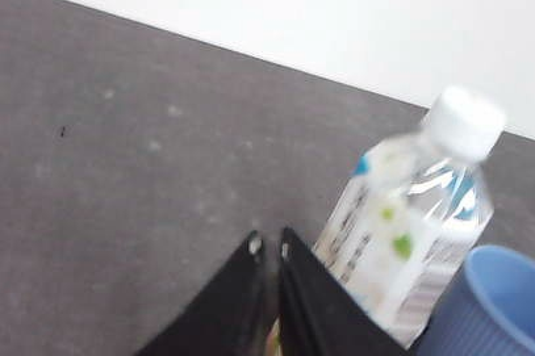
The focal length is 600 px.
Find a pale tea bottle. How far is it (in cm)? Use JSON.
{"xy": [410, 209], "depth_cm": 25.4}
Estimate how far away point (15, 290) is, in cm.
35.2
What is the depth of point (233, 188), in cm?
52.3
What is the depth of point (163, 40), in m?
0.739
